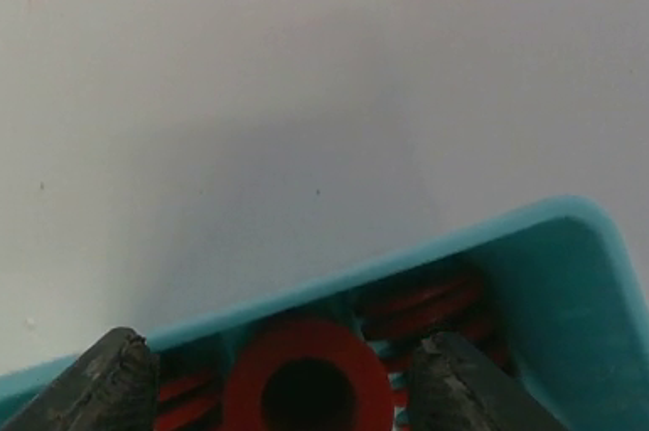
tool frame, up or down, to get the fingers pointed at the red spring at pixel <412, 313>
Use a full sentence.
In gripper coordinates, pointing straight at the red spring at pixel <412, 313> requires the gripper to move down.
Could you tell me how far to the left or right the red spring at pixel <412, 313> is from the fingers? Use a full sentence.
Taken left-right from the claw, the red spring at pixel <412, 313> is located 2.9 cm right.
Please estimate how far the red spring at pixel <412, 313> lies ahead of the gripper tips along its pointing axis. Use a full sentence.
Only counting the approach direction, the red spring at pixel <412, 313> is forward of the fingertip plane by 3.5 cm.
